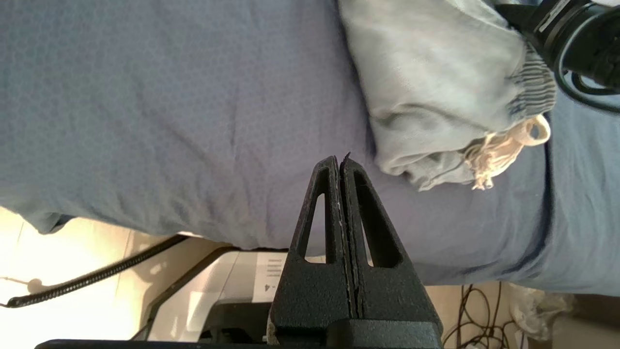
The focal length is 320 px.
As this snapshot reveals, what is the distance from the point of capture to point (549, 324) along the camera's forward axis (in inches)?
45.37

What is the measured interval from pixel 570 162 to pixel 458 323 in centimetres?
91.7

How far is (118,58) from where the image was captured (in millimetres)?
269

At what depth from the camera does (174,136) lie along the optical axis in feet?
0.956

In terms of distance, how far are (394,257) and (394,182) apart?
9.71 inches

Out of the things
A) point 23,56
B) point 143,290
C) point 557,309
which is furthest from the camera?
point 557,309

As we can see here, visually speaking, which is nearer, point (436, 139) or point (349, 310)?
point (349, 310)

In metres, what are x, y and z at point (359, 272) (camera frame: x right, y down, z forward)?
(0.012, 0.024, 0.079)

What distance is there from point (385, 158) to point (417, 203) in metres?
0.098

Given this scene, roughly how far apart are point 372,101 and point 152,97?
0.639 feet

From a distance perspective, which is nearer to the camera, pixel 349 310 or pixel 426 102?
pixel 349 310

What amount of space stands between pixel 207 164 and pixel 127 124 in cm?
7.6

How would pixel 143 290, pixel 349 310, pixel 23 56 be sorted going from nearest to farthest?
pixel 349 310, pixel 23 56, pixel 143 290

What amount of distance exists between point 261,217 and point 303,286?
278 mm

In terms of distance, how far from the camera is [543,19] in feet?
0.818

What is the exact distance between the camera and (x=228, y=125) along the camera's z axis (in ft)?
1.025

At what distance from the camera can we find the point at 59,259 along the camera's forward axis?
26.27 inches

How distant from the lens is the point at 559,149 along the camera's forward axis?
0.408m

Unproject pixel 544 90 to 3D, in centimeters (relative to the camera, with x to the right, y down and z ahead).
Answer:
(21.5, -8.2, 28.7)

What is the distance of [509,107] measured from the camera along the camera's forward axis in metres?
0.288

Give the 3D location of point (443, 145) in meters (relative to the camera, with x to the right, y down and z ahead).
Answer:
(0.111, -0.028, 0.263)

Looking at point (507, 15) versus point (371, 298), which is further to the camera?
point (507, 15)

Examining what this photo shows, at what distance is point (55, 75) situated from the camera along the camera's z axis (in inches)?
9.79
